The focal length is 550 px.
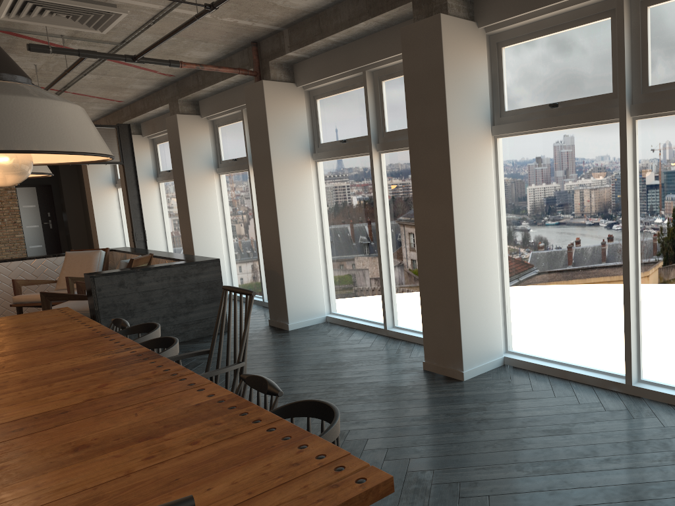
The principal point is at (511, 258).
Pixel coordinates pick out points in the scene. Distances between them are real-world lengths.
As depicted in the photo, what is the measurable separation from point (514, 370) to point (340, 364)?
1.55 m

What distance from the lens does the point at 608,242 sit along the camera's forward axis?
380 centimetres

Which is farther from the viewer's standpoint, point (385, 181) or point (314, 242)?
point (314, 242)

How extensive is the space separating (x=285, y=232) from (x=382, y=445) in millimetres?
3525

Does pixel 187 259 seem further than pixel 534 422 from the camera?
Yes

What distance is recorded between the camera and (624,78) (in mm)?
3449

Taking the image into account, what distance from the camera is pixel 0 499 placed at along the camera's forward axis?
129 centimetres

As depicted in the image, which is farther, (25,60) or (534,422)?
(25,60)

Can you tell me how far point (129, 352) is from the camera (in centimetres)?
252

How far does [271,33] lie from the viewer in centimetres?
553

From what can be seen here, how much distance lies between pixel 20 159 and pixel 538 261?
3.42m

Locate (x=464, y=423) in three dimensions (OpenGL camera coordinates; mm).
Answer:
(-289, -1029, -3410)

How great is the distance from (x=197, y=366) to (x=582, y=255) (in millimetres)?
3577

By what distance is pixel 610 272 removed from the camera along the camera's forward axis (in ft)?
12.5

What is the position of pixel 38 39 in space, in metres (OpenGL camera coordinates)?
(-4.61, 2.13, -5.33)

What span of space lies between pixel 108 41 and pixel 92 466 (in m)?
5.74

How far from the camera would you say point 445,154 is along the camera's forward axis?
3.98 m

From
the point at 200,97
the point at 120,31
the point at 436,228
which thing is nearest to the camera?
the point at 436,228

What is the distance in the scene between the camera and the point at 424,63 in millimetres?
4003

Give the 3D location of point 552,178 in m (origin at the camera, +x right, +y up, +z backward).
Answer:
(0.30, 0.59, -4.04)

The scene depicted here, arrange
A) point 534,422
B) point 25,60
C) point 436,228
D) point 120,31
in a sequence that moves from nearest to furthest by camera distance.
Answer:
point 534,422 < point 436,228 < point 120,31 < point 25,60

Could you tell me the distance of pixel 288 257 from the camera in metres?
5.98

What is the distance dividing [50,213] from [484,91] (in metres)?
14.9
